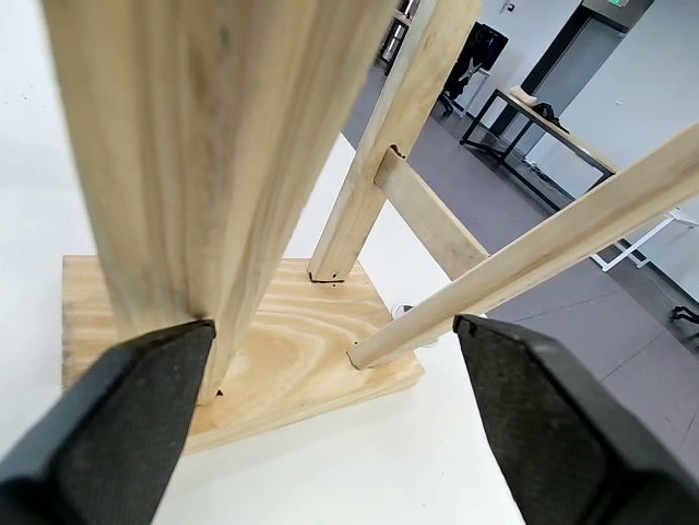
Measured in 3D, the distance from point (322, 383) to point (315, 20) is 7.8 inches.
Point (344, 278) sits 12.1 inches from the camera.
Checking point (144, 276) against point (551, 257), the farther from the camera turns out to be point (551, 257).
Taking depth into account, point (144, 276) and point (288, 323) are 6.6 inches apart.
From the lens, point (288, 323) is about 9.8 inches away.
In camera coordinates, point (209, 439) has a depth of 7.1 inches.
